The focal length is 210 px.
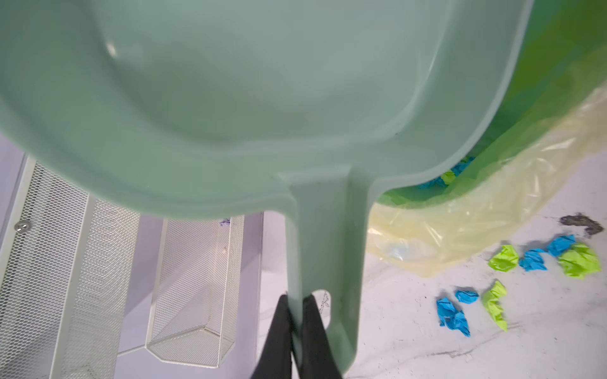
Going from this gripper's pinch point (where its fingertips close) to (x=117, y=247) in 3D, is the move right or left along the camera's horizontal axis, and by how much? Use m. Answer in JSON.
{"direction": "left", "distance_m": 0.205}

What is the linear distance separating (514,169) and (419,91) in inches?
2.23

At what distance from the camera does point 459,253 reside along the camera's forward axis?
4.76 inches

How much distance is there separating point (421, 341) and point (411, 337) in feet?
0.04

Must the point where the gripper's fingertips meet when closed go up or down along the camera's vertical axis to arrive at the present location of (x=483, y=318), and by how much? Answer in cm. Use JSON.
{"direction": "down", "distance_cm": 11.2}

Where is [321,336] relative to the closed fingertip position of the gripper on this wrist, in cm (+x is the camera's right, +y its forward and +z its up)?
(0.8, -2.3, 0.4)

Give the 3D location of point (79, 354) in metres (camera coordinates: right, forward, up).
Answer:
(-0.210, 0.205, -0.150)

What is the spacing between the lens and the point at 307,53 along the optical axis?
7.2 centimetres

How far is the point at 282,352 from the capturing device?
6.4 centimetres

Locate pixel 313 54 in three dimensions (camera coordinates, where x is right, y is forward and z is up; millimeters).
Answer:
(5, 73, 42)

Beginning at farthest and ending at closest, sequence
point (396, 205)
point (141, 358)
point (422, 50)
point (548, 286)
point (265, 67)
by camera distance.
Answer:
point (141, 358) > point (548, 286) > point (396, 205) > point (422, 50) > point (265, 67)

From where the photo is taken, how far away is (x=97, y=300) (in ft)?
0.72

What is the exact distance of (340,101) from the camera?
85 mm

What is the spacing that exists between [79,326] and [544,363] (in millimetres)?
500

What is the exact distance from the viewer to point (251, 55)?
6.6 cm

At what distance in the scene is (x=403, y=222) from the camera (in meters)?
0.13

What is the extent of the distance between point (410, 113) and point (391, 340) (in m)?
0.37

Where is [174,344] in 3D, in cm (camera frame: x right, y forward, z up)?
(-20.5, 35.4, -24.5)

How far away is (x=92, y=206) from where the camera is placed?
213 millimetres

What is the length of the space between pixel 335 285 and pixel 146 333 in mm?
417

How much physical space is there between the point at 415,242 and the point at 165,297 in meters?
0.42

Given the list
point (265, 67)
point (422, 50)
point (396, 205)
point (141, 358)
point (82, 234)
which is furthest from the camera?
point (141, 358)

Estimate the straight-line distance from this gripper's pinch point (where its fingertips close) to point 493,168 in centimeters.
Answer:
11.2

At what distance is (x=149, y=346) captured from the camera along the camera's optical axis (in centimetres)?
34.4

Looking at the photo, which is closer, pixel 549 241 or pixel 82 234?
pixel 82 234

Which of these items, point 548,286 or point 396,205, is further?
point 548,286
